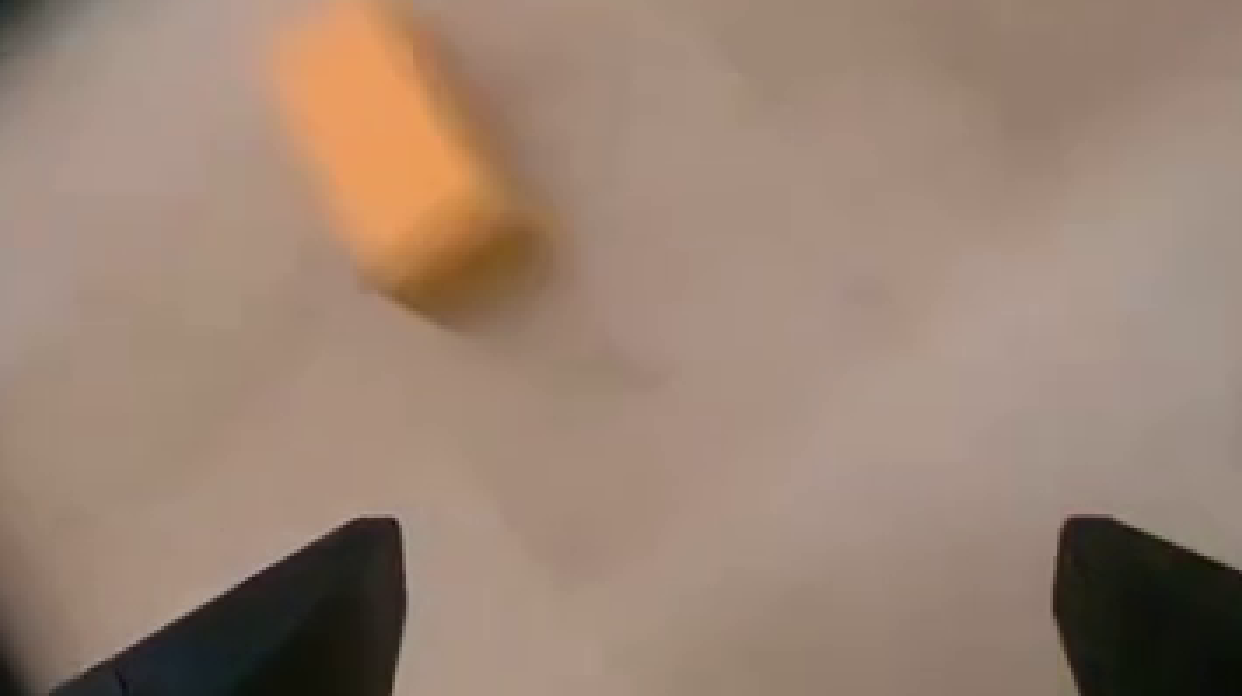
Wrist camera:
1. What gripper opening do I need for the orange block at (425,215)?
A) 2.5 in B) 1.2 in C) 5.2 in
B) 1.2 in
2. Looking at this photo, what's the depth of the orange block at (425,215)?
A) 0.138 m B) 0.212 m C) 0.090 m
B) 0.212 m
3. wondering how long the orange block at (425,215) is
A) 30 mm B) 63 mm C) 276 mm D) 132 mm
B) 63 mm
